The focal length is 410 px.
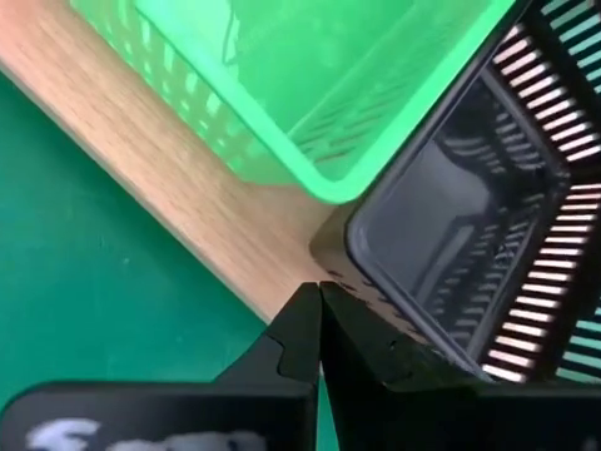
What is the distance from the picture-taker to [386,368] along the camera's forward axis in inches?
2.48

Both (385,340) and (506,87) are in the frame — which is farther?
(506,87)

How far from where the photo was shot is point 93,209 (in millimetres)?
151

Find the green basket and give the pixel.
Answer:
[288, 75]

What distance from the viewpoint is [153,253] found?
15.9cm

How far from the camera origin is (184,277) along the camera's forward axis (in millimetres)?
163

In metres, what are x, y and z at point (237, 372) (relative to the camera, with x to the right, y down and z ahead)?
(-0.010, 0.022, 0.060)

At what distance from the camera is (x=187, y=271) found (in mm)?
164

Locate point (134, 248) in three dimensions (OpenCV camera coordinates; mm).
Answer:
(-65, 9, 156)

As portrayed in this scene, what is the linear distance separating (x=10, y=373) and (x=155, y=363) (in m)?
0.049

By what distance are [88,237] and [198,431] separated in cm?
13.5

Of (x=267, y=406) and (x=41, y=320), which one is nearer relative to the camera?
(x=267, y=406)

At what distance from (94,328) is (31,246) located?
0.123 ft

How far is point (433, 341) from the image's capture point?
11.9cm

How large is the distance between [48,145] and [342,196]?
12.3 cm

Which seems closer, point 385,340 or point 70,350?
point 385,340

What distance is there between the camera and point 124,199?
156 millimetres

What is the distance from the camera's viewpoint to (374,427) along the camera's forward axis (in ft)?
0.209
